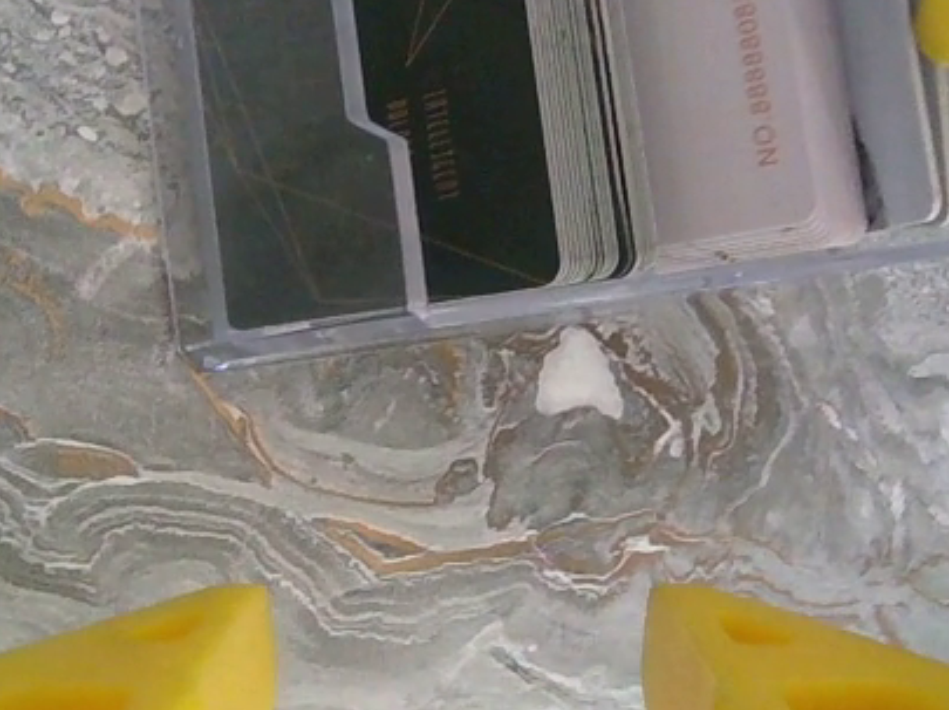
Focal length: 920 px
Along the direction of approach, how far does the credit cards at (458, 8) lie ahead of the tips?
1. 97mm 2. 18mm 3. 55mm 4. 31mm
3
